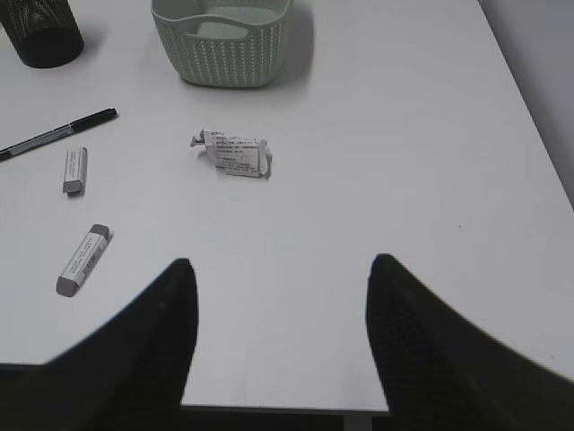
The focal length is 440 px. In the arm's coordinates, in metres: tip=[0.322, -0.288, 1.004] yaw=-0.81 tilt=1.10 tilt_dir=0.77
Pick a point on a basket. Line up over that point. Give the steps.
Basket: at (225, 46)
Spot straight below the gripper: below the image
Error right in the image ~ -0.059 m
Error up in the image ~ 0.363 m
Image right, in the arm's axes = (cos(yaw), sin(yaw)) = (cos(-0.81), sin(-0.81)) = (0.689, -0.724)
Image up, in the arm's axes = (-sin(yaw), cos(yaw)) = (0.724, 0.689)
Move = error right * image right + error up * image up = -0.059 * (0.689, -0.724) + 0.363 * (0.724, 0.689) = (0.222, 0.293) m
New position = tip + move = (0.322, -0.288) + (0.222, 0.293) = (0.544, 0.005) m
Distance to move = sqrt(0.222**2 + 0.293**2) = 0.368 m
Lined up before the move (within 0.02 m)? 0.368 >= 0.02, so no
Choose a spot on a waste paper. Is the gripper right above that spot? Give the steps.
Waste paper: at (235, 153)
Spot straight below the gripper: below the image
Error right in the image ~ -0.046 m
Error up in the image ~ 0.243 m
Image right, in the arm's axes = (cos(yaw), sin(yaw)) = (cos(-0.81), sin(-0.81)) = (0.689, -0.724)
Image up, in the arm's axes = (-sin(yaw), cos(yaw)) = (0.724, 0.689)
Move = error right * image right + error up * image up = -0.046 * (0.689, -0.724) + 0.243 * (0.724, 0.689) = (0.144, 0.201) m
New position = tip + move = (0.322, -0.288) + (0.144, 0.201) = (0.466, -0.087) m
Distance to move = sqrt(0.144**2 + 0.201**2) = 0.247 m
Lined up (within 0.02 m)? 0.247 >= 0.02, so no
